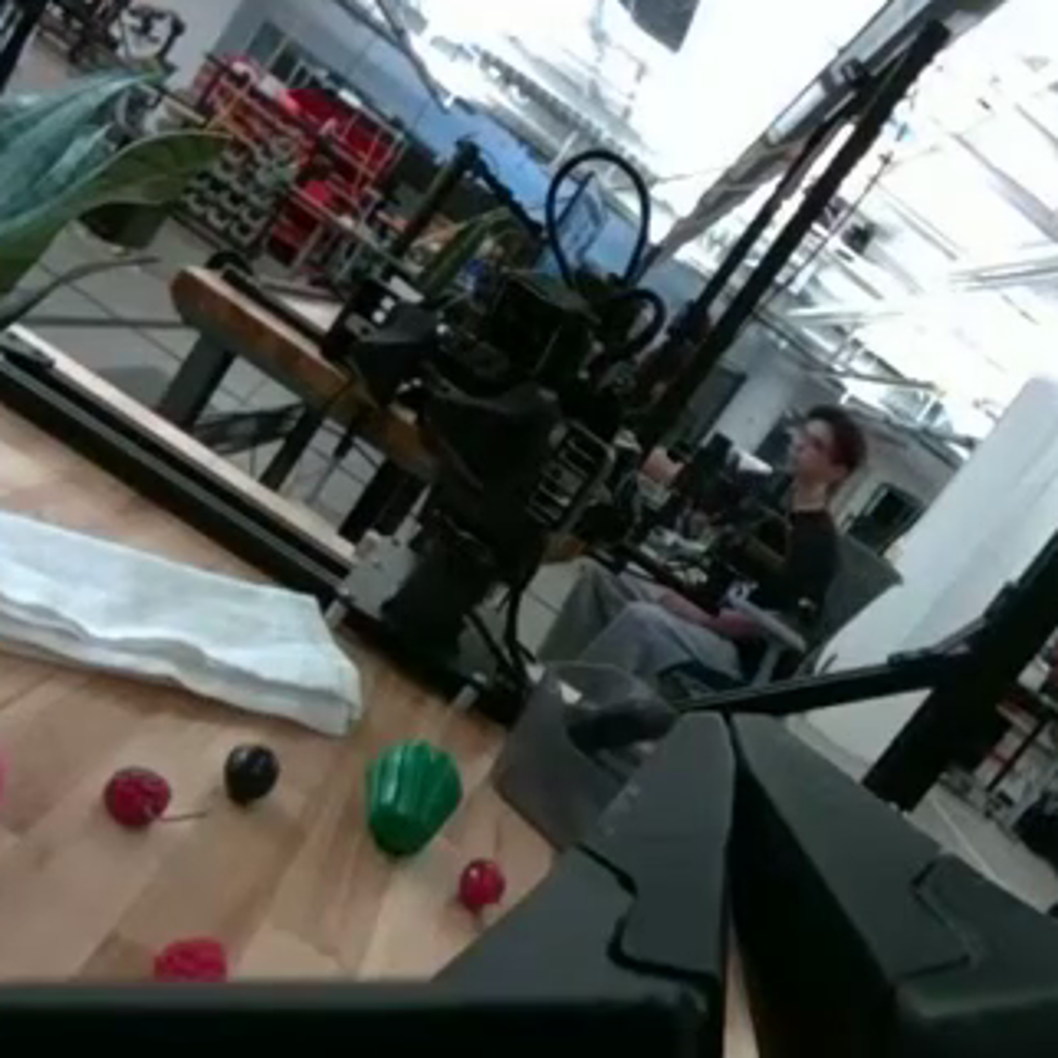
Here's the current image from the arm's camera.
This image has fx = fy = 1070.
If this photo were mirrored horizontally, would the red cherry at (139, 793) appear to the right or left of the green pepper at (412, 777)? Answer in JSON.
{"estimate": "right"}
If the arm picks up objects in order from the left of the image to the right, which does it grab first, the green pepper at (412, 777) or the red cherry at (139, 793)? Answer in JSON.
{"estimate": "the red cherry"}
